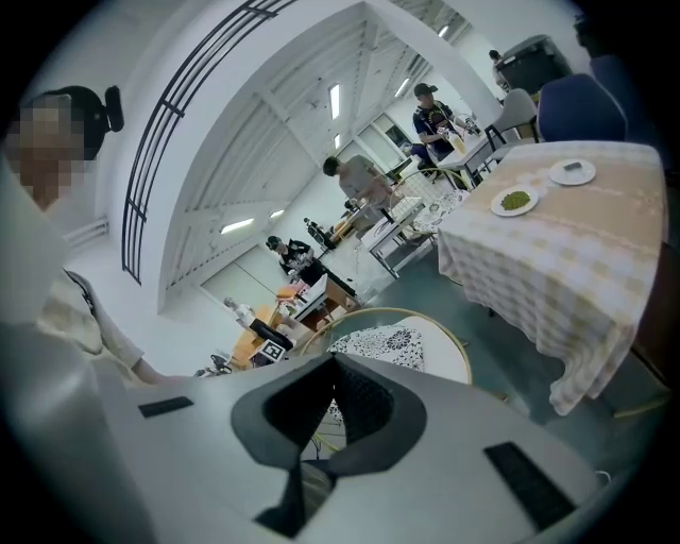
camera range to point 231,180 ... 2.12 m
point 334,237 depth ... 4.73 m
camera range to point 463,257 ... 0.48 m
